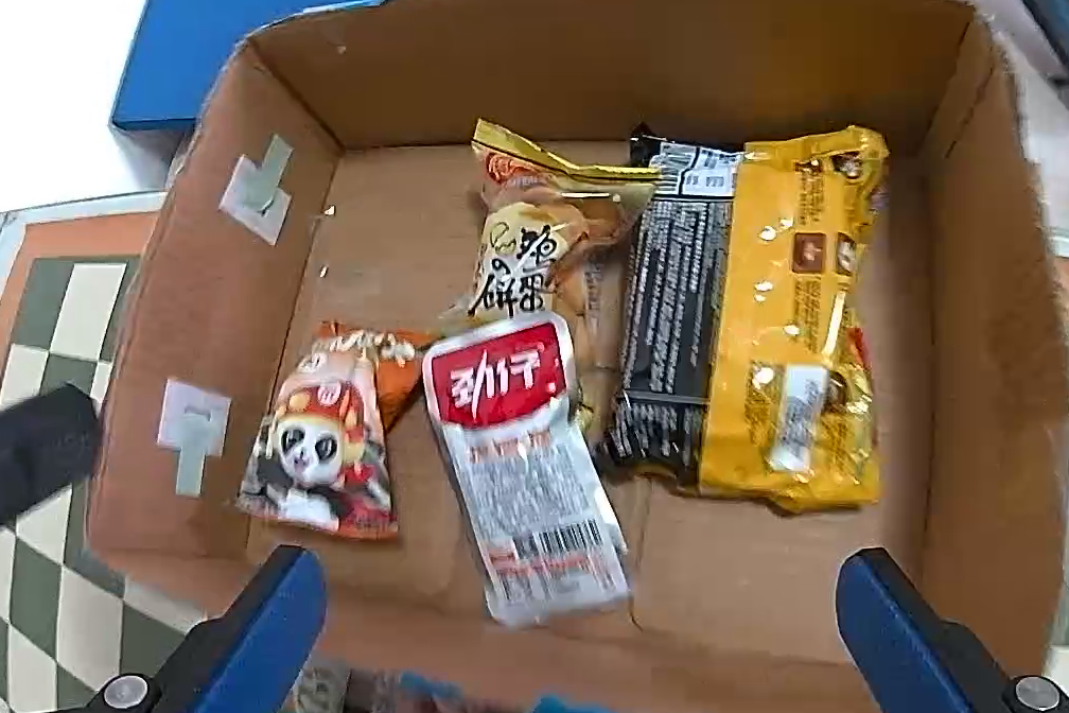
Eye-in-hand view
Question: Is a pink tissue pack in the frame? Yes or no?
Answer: No

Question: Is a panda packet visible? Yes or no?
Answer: Yes

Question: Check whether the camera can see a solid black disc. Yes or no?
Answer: No

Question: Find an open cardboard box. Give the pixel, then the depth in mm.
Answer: <584, 62>, 272 mm

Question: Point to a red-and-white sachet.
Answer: <526, 467>

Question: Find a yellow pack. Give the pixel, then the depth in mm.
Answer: <807, 306>, 245 mm

